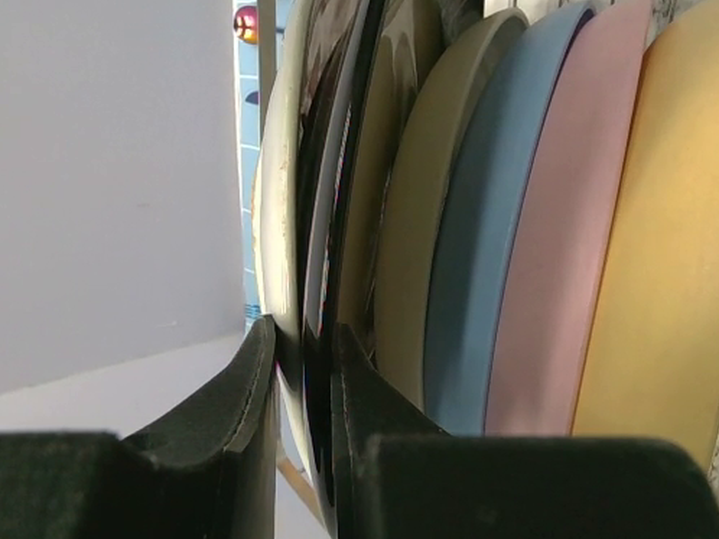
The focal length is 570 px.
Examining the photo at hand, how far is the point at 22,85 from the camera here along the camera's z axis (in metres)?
0.578

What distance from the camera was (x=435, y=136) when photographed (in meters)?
0.165

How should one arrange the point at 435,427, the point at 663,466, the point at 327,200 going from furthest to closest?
the point at 327,200
the point at 435,427
the point at 663,466

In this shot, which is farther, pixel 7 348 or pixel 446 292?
pixel 7 348

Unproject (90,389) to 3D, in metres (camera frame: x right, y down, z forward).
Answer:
(-0.338, 0.150, 0.695)

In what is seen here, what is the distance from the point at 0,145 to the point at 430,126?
589mm

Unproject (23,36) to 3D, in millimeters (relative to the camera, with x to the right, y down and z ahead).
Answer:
(-349, -242, 564)

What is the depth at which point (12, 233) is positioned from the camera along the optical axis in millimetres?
620

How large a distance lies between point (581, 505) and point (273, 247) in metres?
0.109

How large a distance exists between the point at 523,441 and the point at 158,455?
47 millimetres

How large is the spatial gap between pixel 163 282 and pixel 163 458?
2.400 ft

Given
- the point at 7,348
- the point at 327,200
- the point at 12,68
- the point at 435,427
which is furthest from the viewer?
the point at 7,348

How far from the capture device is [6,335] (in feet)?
2.144

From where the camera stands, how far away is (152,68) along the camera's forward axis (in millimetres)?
651

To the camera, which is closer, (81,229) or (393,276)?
(393,276)

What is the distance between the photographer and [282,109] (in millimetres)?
134

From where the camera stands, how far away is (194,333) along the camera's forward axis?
810 mm

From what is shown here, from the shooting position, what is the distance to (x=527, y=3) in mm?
336

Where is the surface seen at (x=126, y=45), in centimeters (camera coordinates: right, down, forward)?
(-26.6, -25.5, 62.6)

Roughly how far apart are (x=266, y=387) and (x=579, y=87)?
0.360ft

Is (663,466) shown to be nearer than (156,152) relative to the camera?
Yes

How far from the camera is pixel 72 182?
0.642m

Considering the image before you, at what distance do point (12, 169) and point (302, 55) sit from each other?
1.941 ft
